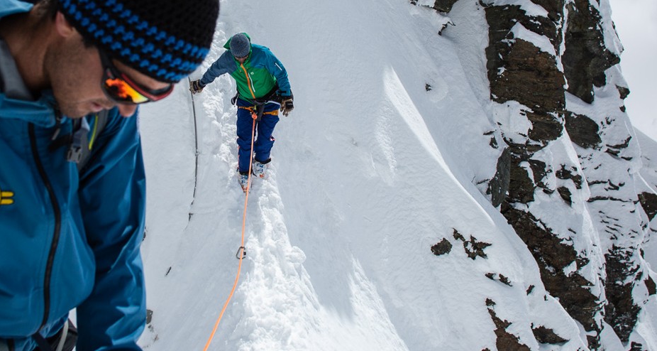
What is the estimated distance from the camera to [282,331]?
5.49m

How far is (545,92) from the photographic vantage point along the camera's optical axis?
53.4 feet

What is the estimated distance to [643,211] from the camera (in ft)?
84.0

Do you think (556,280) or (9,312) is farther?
(556,280)

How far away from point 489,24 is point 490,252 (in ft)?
29.0

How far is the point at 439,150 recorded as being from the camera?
42.5ft

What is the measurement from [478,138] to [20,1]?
14314 millimetres

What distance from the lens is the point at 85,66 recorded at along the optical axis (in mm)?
1400

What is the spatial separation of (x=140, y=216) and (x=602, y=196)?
25206 millimetres

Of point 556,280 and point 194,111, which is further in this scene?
point 556,280

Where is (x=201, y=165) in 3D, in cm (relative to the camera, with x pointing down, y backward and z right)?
(-14, -711, -186)

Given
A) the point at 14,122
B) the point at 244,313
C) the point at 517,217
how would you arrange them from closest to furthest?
the point at 14,122 → the point at 244,313 → the point at 517,217

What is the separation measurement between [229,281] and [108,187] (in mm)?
4216

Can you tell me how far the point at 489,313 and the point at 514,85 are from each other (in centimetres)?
782

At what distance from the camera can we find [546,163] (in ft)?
52.8

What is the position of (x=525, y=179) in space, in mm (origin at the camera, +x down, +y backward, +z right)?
(108, -15801, 5632)

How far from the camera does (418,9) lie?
53.3ft

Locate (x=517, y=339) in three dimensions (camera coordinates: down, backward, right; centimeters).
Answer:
(349, -1152, 393)

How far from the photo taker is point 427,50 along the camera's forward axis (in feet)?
51.7

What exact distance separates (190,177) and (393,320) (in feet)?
15.2

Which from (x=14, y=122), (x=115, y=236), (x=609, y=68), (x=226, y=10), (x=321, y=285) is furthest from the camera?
(x=609, y=68)

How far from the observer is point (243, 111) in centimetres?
708

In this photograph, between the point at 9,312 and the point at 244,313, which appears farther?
the point at 244,313
